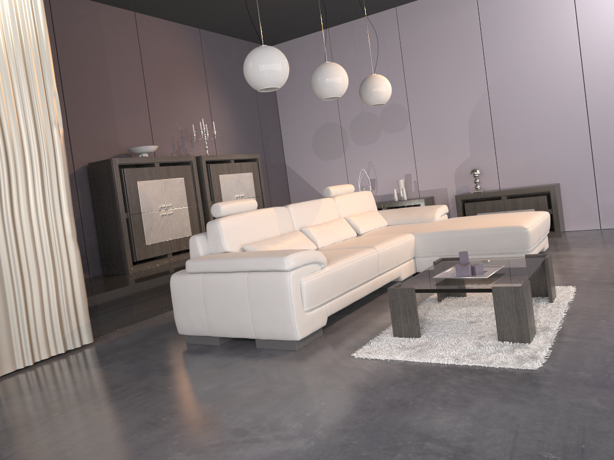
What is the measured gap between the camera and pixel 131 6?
18.3ft

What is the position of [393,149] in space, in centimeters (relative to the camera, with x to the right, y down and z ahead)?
(114, -71, 696)

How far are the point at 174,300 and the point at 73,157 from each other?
2358 mm

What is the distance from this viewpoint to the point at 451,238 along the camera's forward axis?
13.8ft

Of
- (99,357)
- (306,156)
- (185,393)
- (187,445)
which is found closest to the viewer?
(187,445)

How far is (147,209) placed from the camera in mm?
5111

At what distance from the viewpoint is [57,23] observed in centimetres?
495

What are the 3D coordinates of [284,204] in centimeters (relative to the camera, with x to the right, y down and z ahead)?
(-33, 1, 777)

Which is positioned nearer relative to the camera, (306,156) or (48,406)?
(48,406)

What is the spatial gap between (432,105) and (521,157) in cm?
125

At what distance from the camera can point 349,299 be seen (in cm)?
339

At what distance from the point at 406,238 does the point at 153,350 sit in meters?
2.06

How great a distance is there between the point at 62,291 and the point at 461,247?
291 centimetres

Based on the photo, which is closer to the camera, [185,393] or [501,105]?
[185,393]

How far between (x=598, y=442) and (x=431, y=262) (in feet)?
8.94

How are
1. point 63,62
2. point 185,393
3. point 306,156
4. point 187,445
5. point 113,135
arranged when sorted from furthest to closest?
point 306,156 > point 113,135 > point 63,62 > point 185,393 > point 187,445

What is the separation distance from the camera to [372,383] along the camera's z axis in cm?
231

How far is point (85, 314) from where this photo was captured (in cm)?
363

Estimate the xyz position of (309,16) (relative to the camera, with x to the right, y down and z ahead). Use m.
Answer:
(0.03, -2.36, 6.67)

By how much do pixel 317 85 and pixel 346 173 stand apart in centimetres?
327

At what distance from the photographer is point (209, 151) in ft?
21.4

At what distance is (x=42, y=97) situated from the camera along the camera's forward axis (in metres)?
3.51

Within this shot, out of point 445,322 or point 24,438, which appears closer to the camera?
point 24,438
